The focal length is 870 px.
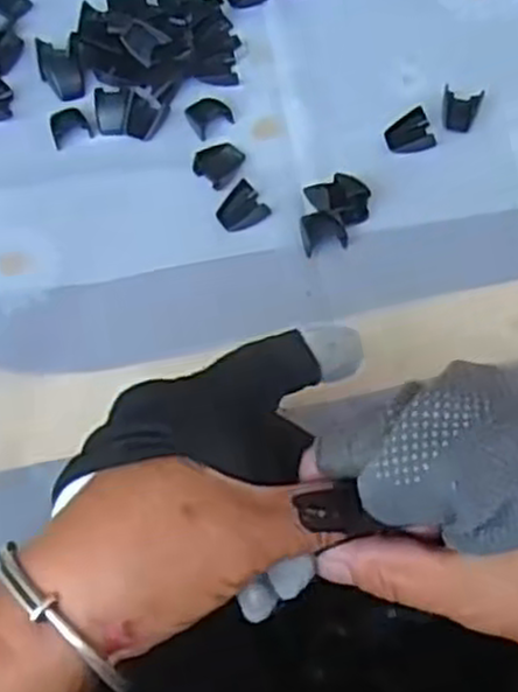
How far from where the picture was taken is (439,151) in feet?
1.388

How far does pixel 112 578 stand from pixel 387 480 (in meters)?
0.086

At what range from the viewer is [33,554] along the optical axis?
0.266 metres

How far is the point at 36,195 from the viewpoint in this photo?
1.382ft

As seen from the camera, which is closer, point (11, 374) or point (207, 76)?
point (11, 374)

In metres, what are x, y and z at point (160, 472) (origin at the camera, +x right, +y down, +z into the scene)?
(-0.030, 0.039, 0.268)

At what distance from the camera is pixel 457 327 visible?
1.271ft

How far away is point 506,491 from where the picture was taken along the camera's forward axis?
0.807 feet

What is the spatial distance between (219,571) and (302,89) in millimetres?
271

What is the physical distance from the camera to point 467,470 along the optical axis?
0.249 metres

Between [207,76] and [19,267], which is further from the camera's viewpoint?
[207,76]

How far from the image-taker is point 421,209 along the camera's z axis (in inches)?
16.17

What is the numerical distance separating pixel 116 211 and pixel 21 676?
23.0 cm

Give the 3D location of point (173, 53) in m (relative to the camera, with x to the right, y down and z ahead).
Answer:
(-0.044, -0.151, 0.451)

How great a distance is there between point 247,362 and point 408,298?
0.117 m

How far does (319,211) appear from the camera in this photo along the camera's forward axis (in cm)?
40.8

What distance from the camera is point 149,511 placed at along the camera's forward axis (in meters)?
0.259

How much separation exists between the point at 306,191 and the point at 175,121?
0.078 m

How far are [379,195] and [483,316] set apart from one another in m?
0.077

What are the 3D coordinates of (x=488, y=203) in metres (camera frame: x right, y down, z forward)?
(0.108, -0.067, 0.410)

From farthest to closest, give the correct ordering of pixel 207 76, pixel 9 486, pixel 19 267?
pixel 207 76, pixel 19 267, pixel 9 486

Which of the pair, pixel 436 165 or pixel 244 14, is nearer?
pixel 436 165

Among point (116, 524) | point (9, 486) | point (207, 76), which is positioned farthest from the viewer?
point (207, 76)
